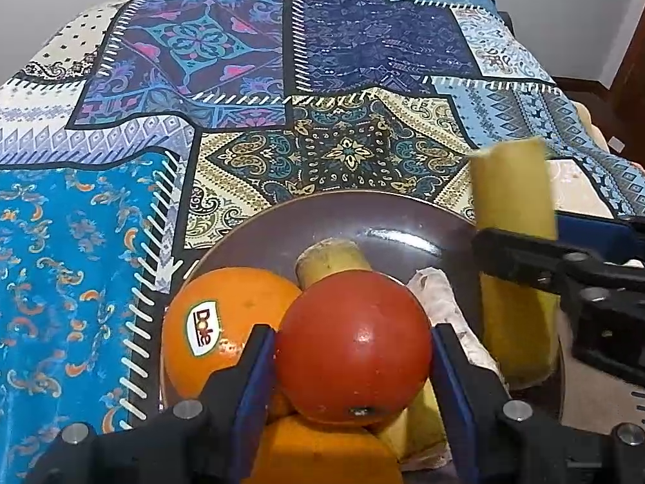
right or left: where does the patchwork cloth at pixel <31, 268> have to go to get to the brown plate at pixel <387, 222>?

right

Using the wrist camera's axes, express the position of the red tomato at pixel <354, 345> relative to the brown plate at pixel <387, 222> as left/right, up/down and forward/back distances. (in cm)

1.8cm left, 3.3cm down and 12.8cm back

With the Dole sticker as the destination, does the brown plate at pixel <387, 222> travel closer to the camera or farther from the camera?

closer

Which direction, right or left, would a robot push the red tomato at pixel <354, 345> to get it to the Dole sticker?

left

